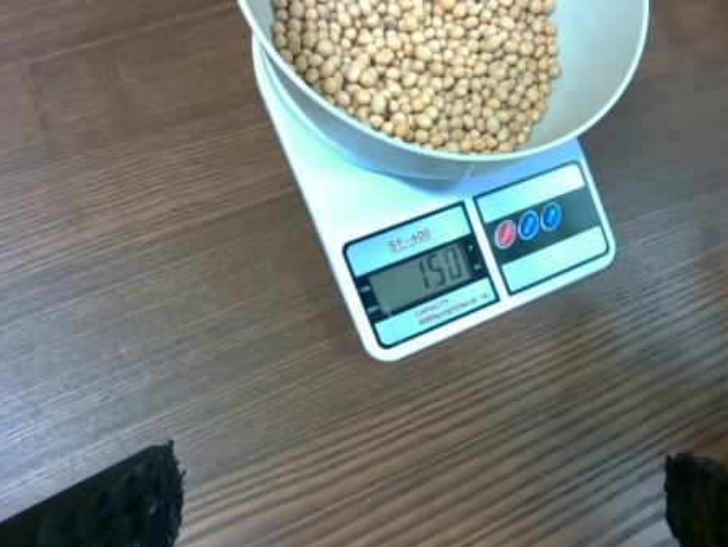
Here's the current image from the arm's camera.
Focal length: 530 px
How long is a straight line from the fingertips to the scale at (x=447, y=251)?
Estimated at 0.18 metres.
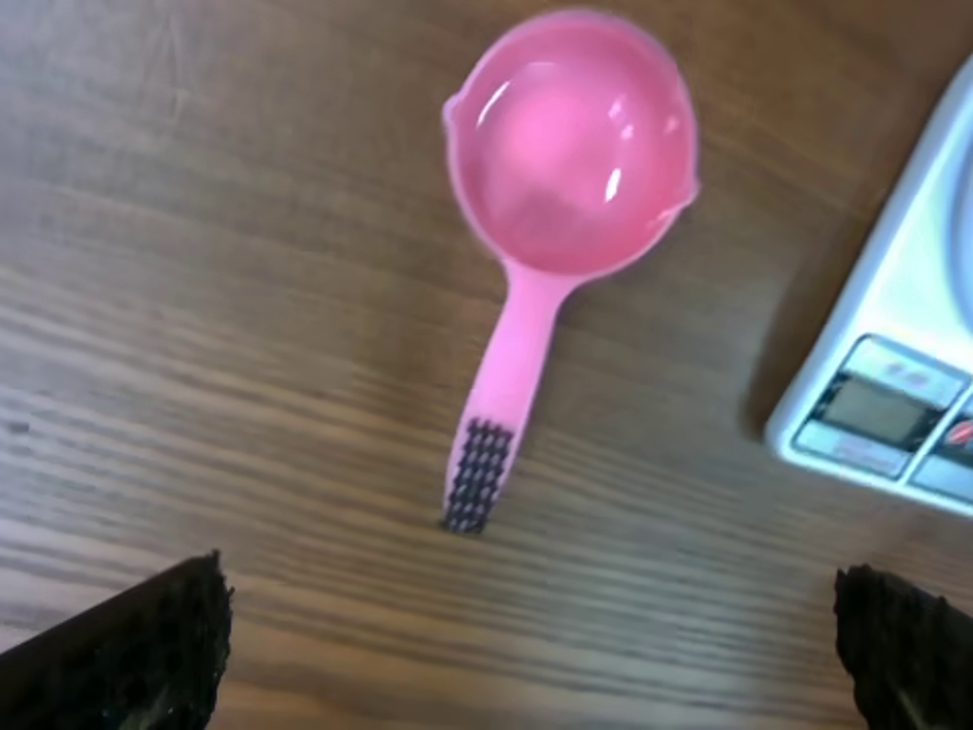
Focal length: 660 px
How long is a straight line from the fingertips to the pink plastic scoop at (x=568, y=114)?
Estimated at 0.16 metres.
